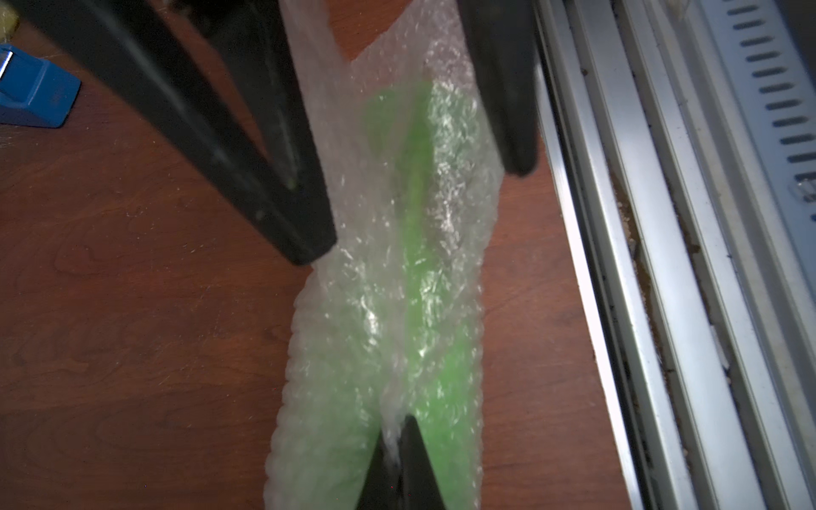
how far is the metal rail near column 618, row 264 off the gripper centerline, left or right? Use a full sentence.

The side-to-side move that centers the gripper on the metal rail near column 618, row 264 is 130 mm right.

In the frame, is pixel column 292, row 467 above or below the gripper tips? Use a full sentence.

Pixel column 292, row 467 appears below the gripper tips in the frame.

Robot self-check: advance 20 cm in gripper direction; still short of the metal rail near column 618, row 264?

no

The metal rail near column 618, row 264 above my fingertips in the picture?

Yes.

